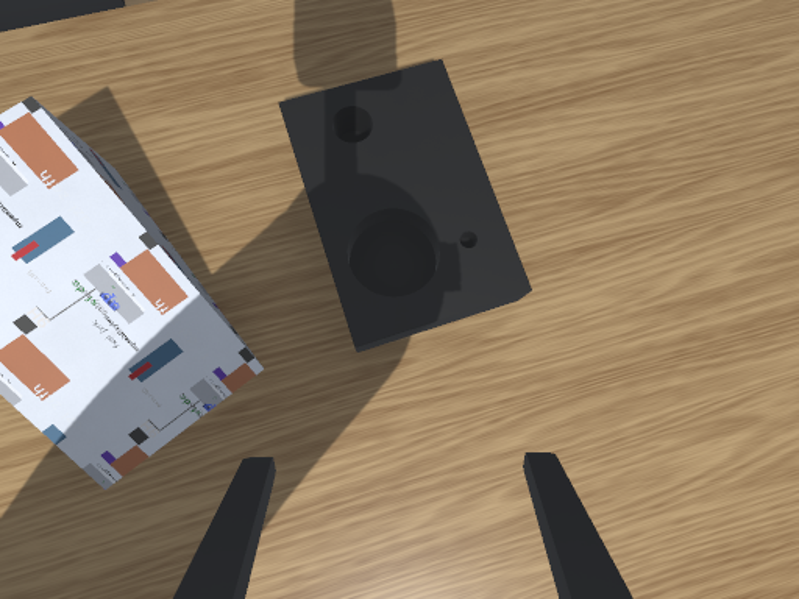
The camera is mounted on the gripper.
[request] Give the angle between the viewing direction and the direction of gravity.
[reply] 12 deg.
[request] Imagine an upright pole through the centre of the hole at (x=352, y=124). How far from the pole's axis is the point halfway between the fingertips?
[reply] 15.3 cm.
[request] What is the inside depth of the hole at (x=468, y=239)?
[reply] 0.9 cm.
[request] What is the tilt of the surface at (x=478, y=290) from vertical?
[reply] 90 deg.
